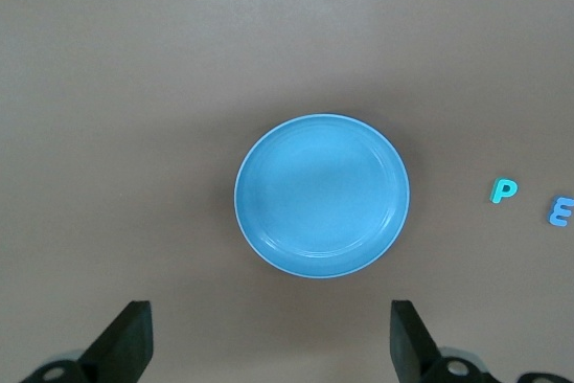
> Before I do anything, I need to know how wide the blue plate is. I need it in millimetres.
198 mm
> Compute the depth of the blue plate in camera coordinates. I need it in millimetres.
477 mm
